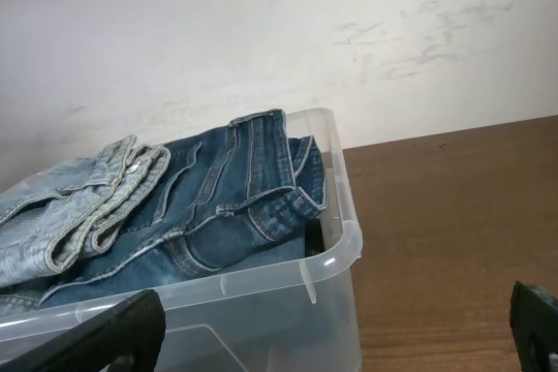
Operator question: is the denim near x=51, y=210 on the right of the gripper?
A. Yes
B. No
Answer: B. No
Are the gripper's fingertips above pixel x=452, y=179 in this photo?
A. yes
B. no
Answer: B. no
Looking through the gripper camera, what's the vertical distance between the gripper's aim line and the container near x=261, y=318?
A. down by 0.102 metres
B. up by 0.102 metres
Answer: A. down by 0.102 metres
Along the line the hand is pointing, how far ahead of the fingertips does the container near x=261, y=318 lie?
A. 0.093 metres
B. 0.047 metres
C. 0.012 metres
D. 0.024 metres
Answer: A. 0.093 metres
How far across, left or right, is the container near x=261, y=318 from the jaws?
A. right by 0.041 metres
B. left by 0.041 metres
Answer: B. left by 0.041 metres
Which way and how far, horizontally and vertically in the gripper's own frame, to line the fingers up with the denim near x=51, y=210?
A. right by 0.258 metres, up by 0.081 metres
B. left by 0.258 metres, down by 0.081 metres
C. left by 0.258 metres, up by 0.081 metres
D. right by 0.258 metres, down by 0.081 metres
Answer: B. left by 0.258 metres, down by 0.081 metres
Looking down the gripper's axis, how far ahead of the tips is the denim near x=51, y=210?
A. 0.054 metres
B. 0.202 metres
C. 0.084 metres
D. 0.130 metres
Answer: B. 0.202 metres
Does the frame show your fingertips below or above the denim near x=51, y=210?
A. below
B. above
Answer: A. below
